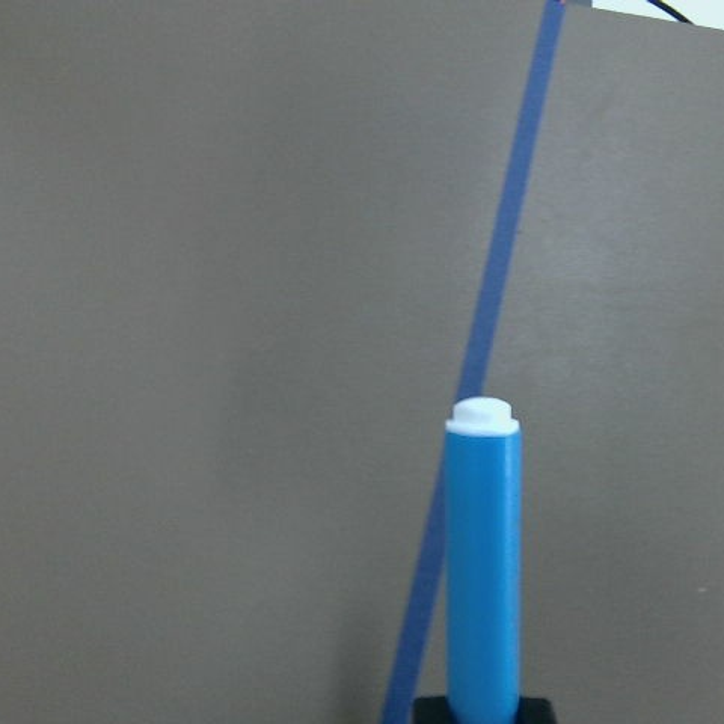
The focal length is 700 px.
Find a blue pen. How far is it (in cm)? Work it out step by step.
Pixel: (483, 438)
Opposite edges: (447, 560), (518, 560)
Span in pixels = 518 − 447 = 71 px
Real span ≈ 1.6 cm
Depth = focal length × real span / span in pixels = 700 × 1.6 / 71 = 15.8 cm
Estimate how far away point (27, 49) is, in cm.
33.0
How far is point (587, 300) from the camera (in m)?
0.297
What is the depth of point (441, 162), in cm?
31.6
